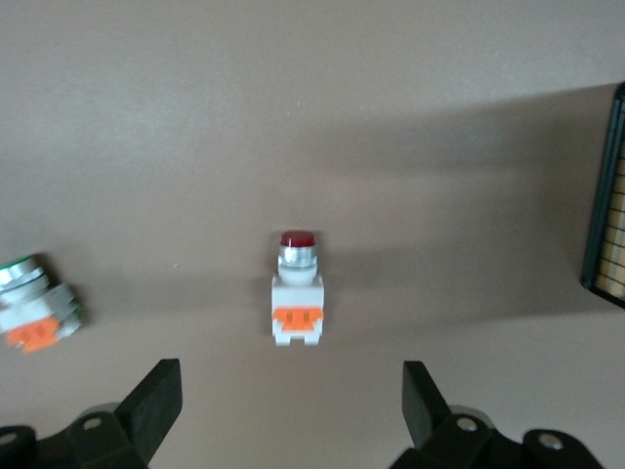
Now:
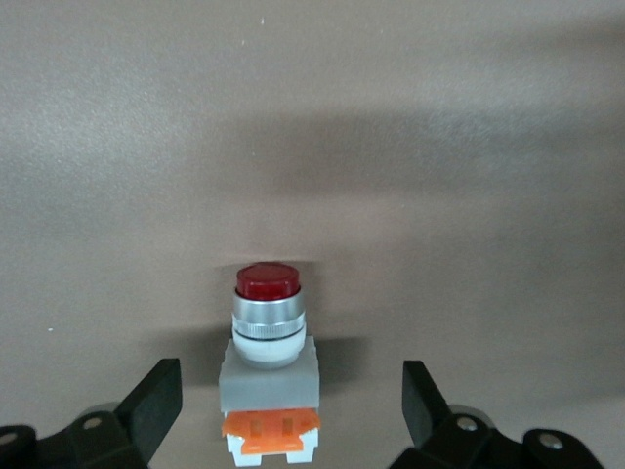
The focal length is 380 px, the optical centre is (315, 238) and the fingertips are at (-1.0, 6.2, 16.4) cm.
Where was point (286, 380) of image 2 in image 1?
[305, 292]
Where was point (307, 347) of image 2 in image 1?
[317, 276]
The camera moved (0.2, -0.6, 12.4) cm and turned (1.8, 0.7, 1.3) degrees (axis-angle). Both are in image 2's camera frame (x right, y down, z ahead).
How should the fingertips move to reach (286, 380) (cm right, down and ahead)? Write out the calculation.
Match in image 1: (305, 292)
Lens distortion: small
Corrected for the turn = (305, 292) rotated by (-1.8, -0.7, -1.3) degrees = (302, 305)
Parallax in y = 305 - 380 = -75 px
Pixels from centre = 305 - 238 = 67 px
Depth = (focal length * move down - pixels from centre * move ahead) / parallax = (380 * (-0.6) - 67 * 12.4) / (-75) = (-228 - 830.8) / (-75) = -1058.8 / (-75) = 14.1 cm
Right of the camera = (x - centre x) * depth / focal length = (286 - 315) * 14.1 / 380 = -1.1 cm
Down from the camera = (y - centre y) * depth / focal length = (380 - 238) * 14.1 / 380 = 5.3 cm
From the fingertips = (right, down, depth) - fingertips = (-1.1, 5.3, 14.1) - (-1.0, 6.2, 16.4) = (-0.1, -0.9, -2.3) cm
Is that point where the fingertips would close? maybe
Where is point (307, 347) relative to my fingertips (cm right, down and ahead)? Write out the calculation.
Match in image 1: (317, 276)
Lens distortion: small
Corrected for the turn = (317, 276) rotated by (-1.8, -0.7, -1.3) degrees = (313, 288)
Parallax in y = 288 - 347 = -59 px
Pixels from centre = 288 - 238 = 50 px
Depth = (focal length * move down - pixels from centre * move ahead) / parallax = (380 * (-0.6) - 50 * 12.4) / (-59) = (-228 - 620) / (-59) = -848 / (-59) = 14.4 cm
Right of the camera = (x - centre x) * depth / focal length = (307 - 315) * 14.4 / 380 = -0.3 cm
Down from the camera = (y - centre y) * depth / focal length = (347 - 238) * 14.4 / 380 = 4.1 cm
From the fingertips = (right, down, depth) - fingertips = (-0.3, 4.1, 14.4) - (-1.0, 6.2, 16.4) = (0.7, -2.1, -2.0) cm
Is that point where the fingertips would close? no
